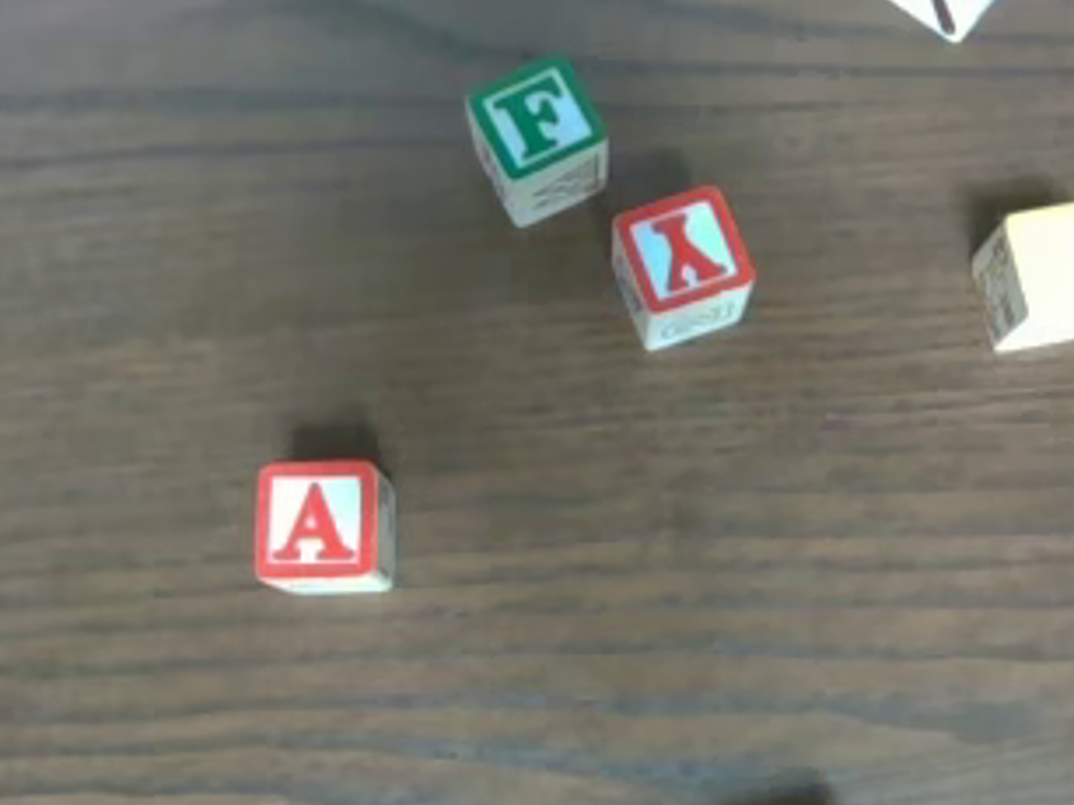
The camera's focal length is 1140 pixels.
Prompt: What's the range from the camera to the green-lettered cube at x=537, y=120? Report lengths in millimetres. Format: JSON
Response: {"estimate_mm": 312}

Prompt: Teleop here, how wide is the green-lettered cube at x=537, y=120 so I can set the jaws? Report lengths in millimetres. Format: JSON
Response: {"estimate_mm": 35}

